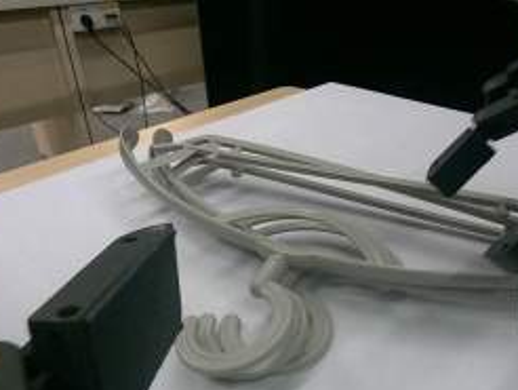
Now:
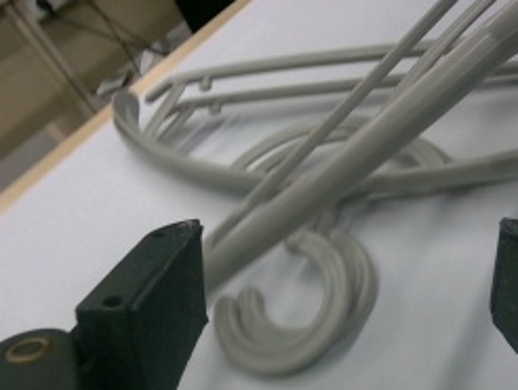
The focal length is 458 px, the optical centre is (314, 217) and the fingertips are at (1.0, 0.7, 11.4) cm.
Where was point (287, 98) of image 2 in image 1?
[294, 186]
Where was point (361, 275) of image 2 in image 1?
[317, 329]
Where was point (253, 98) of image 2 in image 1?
[269, 176]
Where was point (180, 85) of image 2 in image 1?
[215, 144]
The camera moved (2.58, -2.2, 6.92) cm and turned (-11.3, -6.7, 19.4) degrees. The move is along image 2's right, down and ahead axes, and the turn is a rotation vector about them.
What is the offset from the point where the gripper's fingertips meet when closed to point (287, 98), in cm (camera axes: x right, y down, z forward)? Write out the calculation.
In image 1: (294, 186)
Lens distortion: small
With the camera's turn undone = (294, 186) rotated by (11.3, 6.7, -19.4) degrees = (322, 94)
Parallax in x = 322 - 287 = 35 px
Pixels from centre = 322 - 314 = 8 px
Depth = (focal length * move right - pixels from centre * move ahead) / parallax = (458 * 2.58 - 8 * 6.92) / 35 = (1181.64 - 55.36) / 35 = 1126.28 / 35 = 32.2 cm
Right of the camera = (x - centre x) * depth / focal length = (287 - 314) * 32.2 / 458 = -1.9 cm
Down from the camera = (y - centre y) * depth / focal length = (98 - 217) * 32.2 / 458 = -8.4 cm
Offset = (right, down, depth) - fingertips = (-1.9, -8.4, 32.2) - (1.0, 0.7, 11.4) = (-2.9, -9.1, 20.8) cm
Would closing now pinch that exact spot? no
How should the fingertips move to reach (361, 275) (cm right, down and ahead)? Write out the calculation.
In image 1: (317, 329)
Lens distortion: small
With the camera's turn undone = (317, 329) rotated by (11.3, 6.7, -19.4) degrees = (391, 223)
Parallax in y = 223 - 275 = -52 px
Pixels from centre = 223 - 217 = 6 px
Depth = (focal length * move down - pixels from centre * move ahead) / parallax = (458 * (-2.2) - 6 * 6.92) / (-52) = (-1007.6 - 41.52) / (-52) = -1049.12 / (-52) = 20.2 cm
Right of the camera = (x - centre x) * depth / focal length = (361 - 314) * 20.2 / 458 = 2.1 cm
Down from the camera = (y - centre y) * depth / focal length = (275 - 217) * 20.2 / 458 = 2.6 cm
Offset = (right, down, depth) - fingertips = (2.1, 2.6, 20.2) - (1.0, 0.7, 11.4) = (1.1, 1.9, 8.8) cm
Would closing now pinch that exact spot? no
